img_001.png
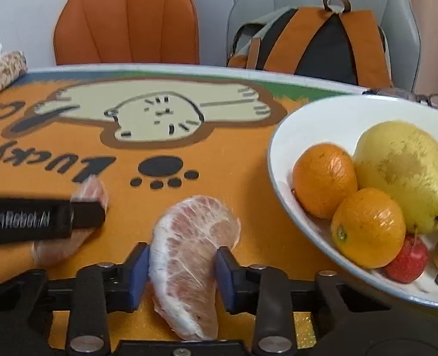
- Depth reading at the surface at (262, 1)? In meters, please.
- roughly 0.702 m
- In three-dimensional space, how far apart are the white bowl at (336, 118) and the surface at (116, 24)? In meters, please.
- roughly 0.920 m
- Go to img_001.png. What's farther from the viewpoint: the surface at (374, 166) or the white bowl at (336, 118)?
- the white bowl at (336, 118)
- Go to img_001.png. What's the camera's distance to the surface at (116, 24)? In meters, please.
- roughly 0.926 m
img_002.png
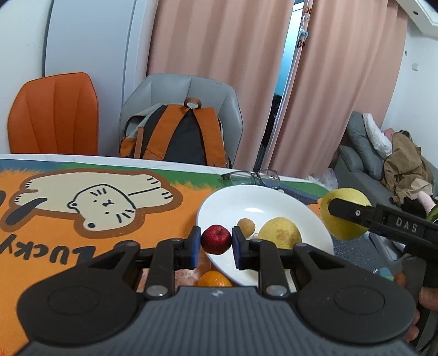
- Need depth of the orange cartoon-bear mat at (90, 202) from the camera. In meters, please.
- roughly 0.290 m
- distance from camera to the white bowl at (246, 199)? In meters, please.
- roughly 0.336 m
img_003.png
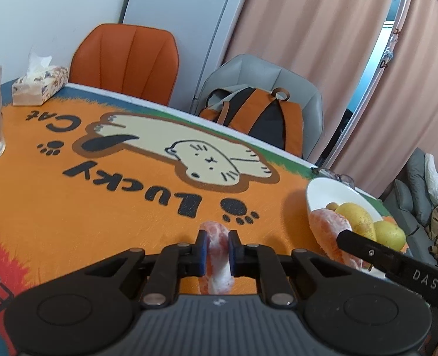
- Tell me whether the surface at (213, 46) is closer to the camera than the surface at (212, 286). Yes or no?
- no
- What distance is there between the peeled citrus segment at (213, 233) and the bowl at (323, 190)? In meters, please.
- roughly 0.270 m
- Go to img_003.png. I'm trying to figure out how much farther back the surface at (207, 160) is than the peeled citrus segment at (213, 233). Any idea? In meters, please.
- roughly 0.208 m
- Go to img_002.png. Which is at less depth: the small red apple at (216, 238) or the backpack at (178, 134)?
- the small red apple
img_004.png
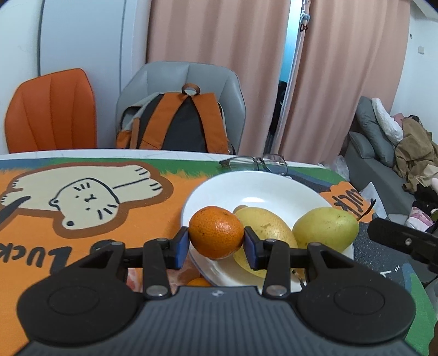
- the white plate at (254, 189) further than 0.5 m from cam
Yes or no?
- no
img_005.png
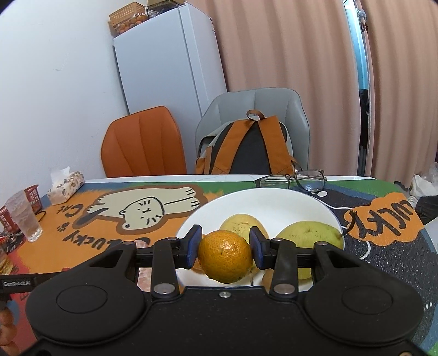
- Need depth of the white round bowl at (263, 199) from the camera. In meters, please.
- roughly 0.306 m
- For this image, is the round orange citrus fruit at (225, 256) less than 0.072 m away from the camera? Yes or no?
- no
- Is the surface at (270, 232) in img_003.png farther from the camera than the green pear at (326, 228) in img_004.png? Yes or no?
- yes
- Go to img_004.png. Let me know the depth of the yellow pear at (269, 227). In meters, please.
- roughly 0.177 m
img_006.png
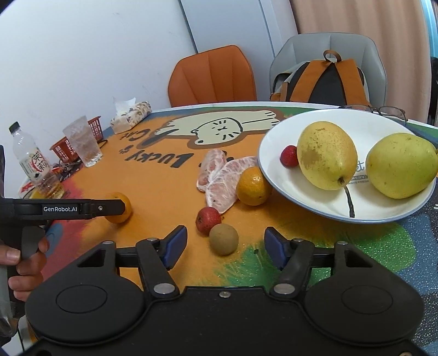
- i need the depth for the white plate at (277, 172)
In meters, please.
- roughly 0.205 m
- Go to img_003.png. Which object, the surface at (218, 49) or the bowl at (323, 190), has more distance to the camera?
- the surface at (218, 49)
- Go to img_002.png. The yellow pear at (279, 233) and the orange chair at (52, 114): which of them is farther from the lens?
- the orange chair
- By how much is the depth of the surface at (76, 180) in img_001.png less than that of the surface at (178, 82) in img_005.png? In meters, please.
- 0.725 m
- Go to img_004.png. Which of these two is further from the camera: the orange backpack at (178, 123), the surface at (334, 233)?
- the orange backpack at (178, 123)
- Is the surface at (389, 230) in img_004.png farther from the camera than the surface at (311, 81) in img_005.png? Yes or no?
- no
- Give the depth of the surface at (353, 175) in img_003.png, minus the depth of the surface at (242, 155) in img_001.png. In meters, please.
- 1.356 m
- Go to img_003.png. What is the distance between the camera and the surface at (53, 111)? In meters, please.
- roughly 0.317 m
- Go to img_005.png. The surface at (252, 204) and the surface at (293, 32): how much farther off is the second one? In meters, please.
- roughly 0.732 m
